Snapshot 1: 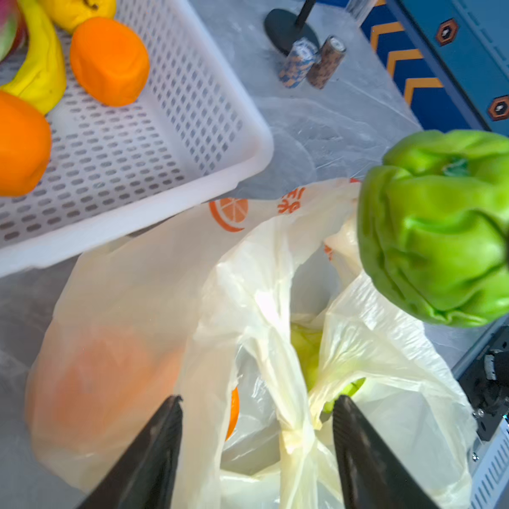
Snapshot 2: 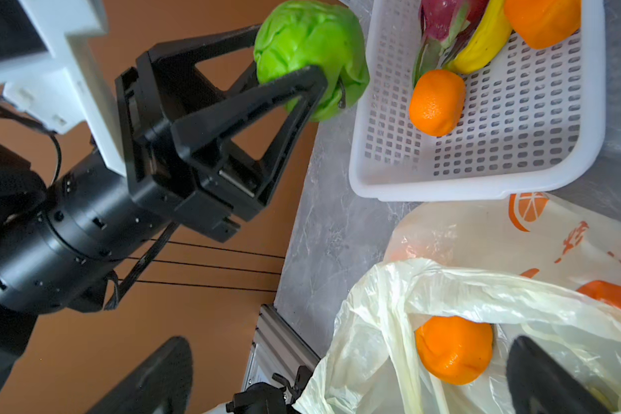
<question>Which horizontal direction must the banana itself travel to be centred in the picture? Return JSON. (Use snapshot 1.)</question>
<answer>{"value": "right"}</answer>
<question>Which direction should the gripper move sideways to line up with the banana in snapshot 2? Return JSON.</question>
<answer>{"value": "right"}</answer>
